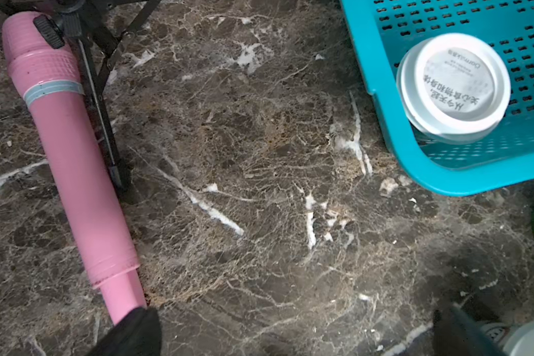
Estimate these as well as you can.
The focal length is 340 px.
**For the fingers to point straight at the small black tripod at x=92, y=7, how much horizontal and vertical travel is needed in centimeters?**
13.6 centimetres to the left, 5.3 centimetres up

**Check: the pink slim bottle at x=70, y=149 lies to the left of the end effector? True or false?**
True

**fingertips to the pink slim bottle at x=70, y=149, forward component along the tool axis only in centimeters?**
About 14.7 centimetres

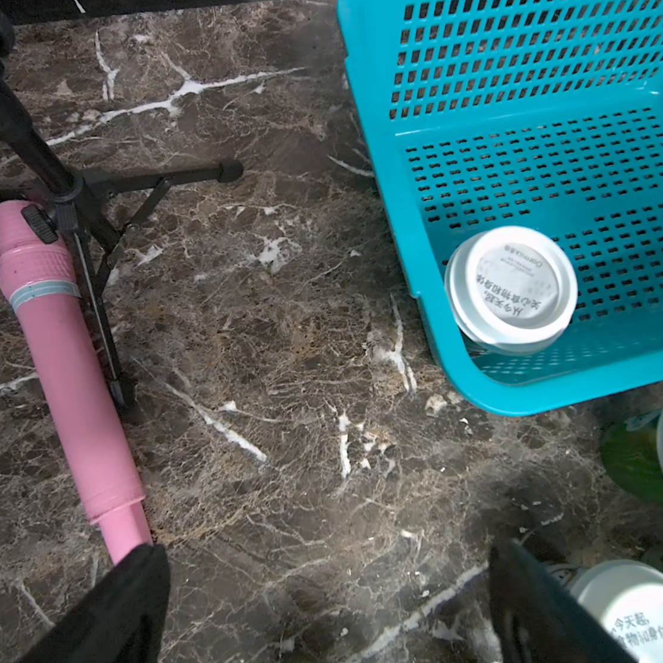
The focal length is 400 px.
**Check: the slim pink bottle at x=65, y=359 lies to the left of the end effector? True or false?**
True

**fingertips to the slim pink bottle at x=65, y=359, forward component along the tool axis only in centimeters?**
About 14.9 centimetres

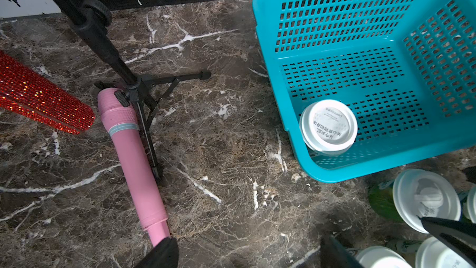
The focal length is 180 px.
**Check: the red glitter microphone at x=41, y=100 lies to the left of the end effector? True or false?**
True

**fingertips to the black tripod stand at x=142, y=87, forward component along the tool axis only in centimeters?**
About 17.7 centimetres

